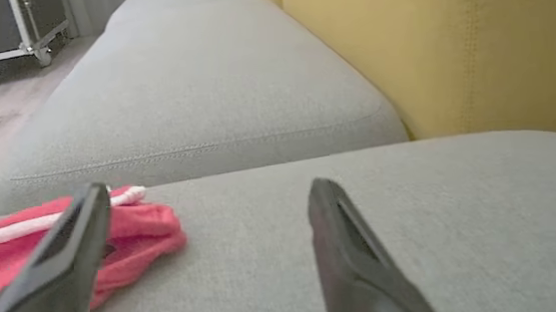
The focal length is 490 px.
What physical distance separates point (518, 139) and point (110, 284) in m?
0.383

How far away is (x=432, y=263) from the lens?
0.299m

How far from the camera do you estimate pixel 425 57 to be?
2.054 feet

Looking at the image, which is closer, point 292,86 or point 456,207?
point 456,207

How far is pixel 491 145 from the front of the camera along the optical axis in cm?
46.5

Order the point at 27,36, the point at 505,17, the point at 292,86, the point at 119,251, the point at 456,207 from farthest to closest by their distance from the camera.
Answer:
the point at 27,36 → the point at 292,86 → the point at 505,17 → the point at 456,207 → the point at 119,251

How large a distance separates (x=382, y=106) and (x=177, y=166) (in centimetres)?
27.9

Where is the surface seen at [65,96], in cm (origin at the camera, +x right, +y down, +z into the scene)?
(-35.7, -10.1, 78.5)

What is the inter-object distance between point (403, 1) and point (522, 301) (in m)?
0.473

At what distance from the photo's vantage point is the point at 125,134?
0.617 m

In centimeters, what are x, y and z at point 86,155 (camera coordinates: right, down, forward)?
(-24.2, -0.1, 59.5)

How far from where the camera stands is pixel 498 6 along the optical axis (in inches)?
21.43

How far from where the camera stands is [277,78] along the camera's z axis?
72.8 cm

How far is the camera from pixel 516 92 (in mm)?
585

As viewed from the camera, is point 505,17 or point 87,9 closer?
point 505,17

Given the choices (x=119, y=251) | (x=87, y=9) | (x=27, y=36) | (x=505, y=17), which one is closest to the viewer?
(x=119, y=251)

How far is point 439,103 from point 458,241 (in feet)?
1.124

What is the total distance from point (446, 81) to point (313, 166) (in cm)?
24.8

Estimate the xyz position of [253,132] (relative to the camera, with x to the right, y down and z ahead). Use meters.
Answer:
(-0.032, -0.030, 0.610)

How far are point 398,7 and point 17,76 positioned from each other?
2.473m

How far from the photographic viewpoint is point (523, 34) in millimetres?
555

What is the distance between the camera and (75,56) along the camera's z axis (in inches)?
108.67

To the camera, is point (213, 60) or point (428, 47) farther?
point (213, 60)
